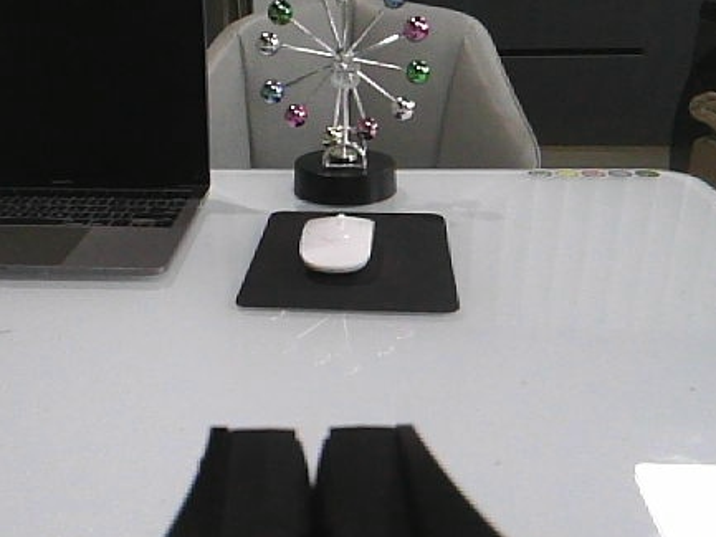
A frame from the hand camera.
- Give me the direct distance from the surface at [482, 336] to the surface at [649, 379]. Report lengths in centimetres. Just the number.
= 10
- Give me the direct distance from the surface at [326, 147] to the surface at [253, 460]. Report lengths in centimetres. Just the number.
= 72
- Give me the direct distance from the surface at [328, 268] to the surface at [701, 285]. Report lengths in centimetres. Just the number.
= 28
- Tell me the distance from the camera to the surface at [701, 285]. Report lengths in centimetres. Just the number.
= 63
